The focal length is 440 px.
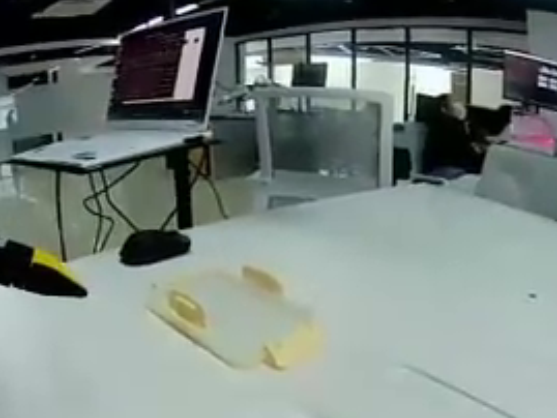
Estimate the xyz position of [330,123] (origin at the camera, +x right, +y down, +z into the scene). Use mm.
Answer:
(171, -285, 1410)

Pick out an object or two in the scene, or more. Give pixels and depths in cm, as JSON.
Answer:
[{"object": "dark mouse", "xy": [154, 247], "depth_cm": 57.1}, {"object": "laptop", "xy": [166, 71], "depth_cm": 83.9}]

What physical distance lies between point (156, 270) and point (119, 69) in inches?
24.41

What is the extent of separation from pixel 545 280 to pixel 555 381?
0.285m

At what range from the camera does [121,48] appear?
37.54 inches

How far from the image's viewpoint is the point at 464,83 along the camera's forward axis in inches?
194.90

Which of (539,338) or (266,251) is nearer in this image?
(539,338)

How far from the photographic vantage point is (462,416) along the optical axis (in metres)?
0.281

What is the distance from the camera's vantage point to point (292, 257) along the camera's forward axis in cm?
59.3

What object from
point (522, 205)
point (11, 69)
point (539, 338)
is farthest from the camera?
point (11, 69)

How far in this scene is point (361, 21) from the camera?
5277 mm

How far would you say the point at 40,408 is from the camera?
268mm

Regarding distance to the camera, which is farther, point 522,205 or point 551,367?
point 522,205

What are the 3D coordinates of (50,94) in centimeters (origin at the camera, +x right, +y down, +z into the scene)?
(-275.7, -159.0, 484.6)

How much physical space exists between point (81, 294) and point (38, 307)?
20.2 centimetres

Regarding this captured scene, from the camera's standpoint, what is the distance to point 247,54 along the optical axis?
5.893 meters

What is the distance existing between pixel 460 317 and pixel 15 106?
217.58 inches

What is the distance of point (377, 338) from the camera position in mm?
393
